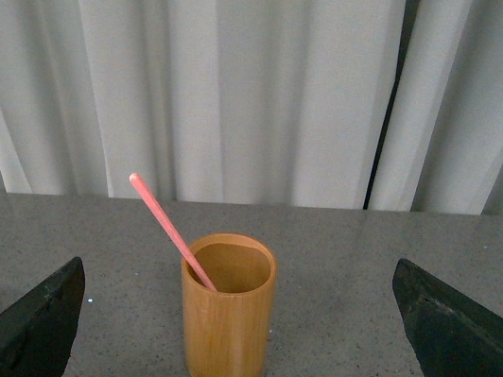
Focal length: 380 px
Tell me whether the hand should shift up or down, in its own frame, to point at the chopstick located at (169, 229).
In gripper coordinates, the vertical direction toward the chopstick located at (169, 229) is down.
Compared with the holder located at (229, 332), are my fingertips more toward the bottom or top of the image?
The fingertips are nearer the top of the image than the holder located at (229, 332).
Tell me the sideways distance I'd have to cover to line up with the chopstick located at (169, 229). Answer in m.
The left/right displacement of the chopstick located at (169, 229) relative to the tool tip is 0.034 m to the left.
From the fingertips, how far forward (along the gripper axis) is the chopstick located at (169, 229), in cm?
The forward distance from the fingertips along the gripper's axis to the chopstick located at (169, 229) is 17.2 cm.
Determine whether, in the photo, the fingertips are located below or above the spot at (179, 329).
The fingertips appear above the spot at (179, 329) in the photo.
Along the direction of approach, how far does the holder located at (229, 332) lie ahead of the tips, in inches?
Looking down the gripper's axis, the fingertips are behind the holder located at (229, 332) by 5.2 in.
